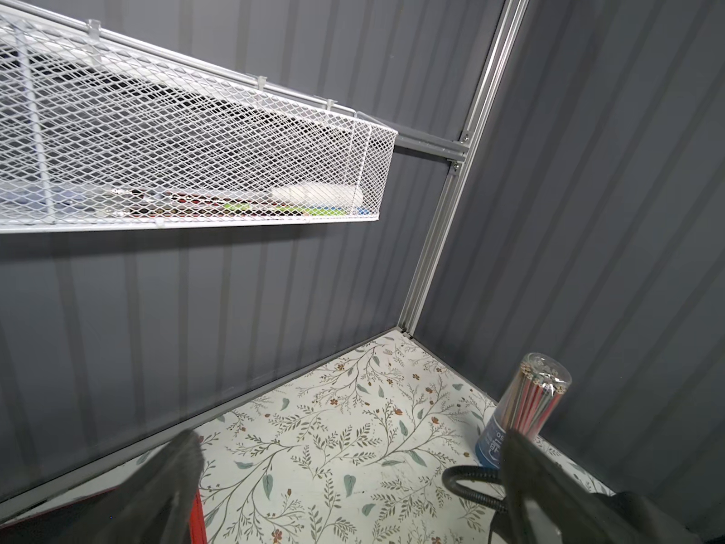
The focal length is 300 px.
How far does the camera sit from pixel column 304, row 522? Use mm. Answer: 392 millimeters
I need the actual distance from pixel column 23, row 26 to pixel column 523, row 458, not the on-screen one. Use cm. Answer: 30.1 centimeters
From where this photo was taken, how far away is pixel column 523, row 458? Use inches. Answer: 3.3 inches
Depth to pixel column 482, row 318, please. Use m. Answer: 0.753 meters
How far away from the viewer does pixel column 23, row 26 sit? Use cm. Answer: 16.0 centimeters
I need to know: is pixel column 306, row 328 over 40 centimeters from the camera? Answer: Yes
